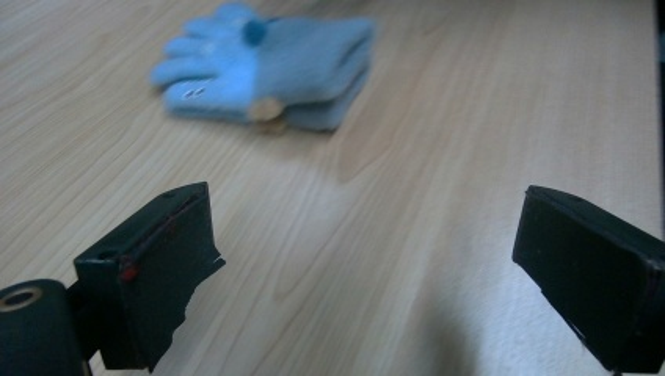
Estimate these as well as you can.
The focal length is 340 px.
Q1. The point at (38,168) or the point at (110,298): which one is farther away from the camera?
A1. the point at (38,168)

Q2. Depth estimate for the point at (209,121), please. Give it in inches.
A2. about 7 inches

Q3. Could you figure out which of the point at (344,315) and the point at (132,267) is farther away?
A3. the point at (344,315)

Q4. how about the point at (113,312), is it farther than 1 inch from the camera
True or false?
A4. true

